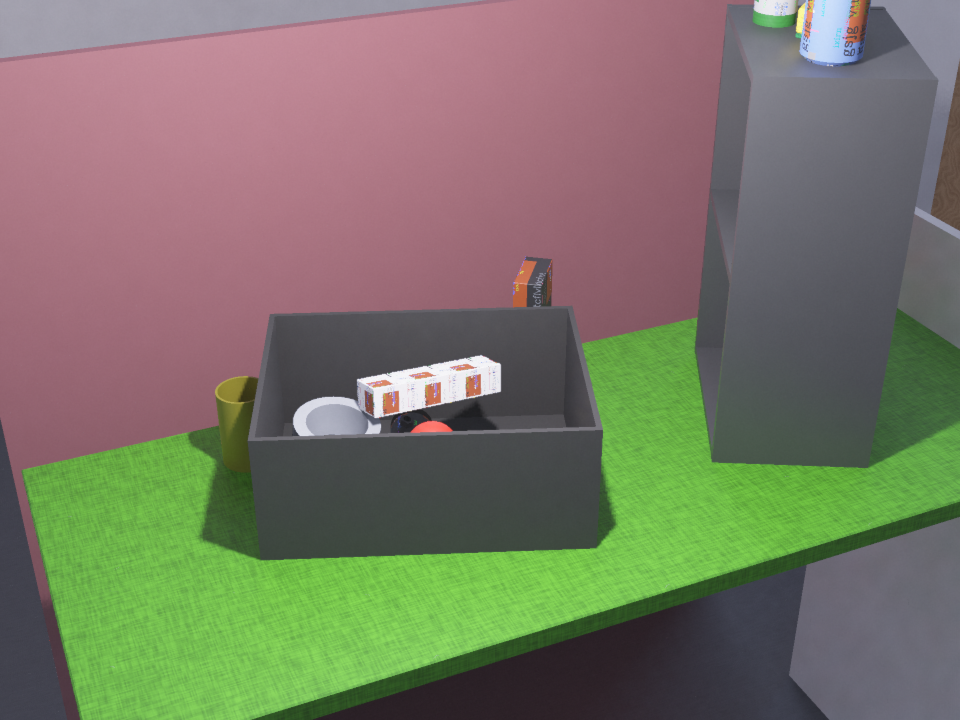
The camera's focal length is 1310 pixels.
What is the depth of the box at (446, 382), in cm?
168.3
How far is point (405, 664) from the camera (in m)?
1.40
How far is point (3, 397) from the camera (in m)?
2.04
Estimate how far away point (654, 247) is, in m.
2.42
